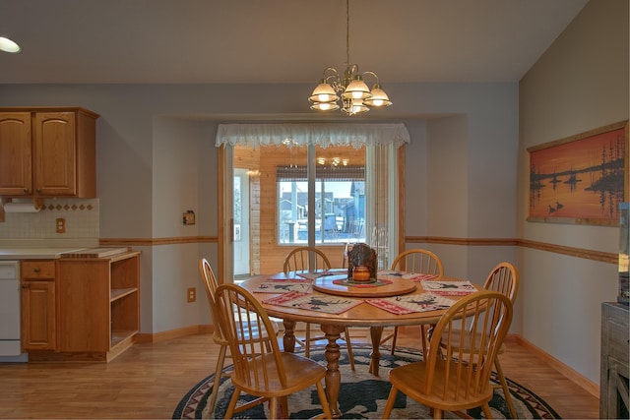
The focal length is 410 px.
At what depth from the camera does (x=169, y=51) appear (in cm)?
332

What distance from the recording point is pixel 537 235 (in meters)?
3.39

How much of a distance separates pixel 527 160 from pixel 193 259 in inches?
125

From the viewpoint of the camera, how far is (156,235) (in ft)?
12.3

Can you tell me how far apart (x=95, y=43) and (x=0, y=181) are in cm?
141

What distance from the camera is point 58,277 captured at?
10.4 feet

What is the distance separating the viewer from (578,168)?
2.90m

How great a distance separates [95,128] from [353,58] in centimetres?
237

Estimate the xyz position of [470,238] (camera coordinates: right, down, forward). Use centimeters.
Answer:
(139, 26, 372)

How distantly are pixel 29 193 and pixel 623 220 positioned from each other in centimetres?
410

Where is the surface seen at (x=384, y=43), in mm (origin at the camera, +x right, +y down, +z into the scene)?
(544, -1303, 3244)

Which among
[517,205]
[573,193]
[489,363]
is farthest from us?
[517,205]

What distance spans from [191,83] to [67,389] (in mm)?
2587

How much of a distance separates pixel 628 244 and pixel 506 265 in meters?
0.63

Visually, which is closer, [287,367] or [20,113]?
[287,367]

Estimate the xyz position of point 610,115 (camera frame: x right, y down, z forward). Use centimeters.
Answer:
(183, -58, 256)

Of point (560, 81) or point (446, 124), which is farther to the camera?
point (446, 124)

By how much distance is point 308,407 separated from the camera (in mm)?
2453

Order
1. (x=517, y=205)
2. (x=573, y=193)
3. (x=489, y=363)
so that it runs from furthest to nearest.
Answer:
(x=517, y=205), (x=573, y=193), (x=489, y=363)

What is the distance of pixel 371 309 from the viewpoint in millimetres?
1935

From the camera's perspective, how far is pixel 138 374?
3018mm

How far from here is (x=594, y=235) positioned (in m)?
2.69
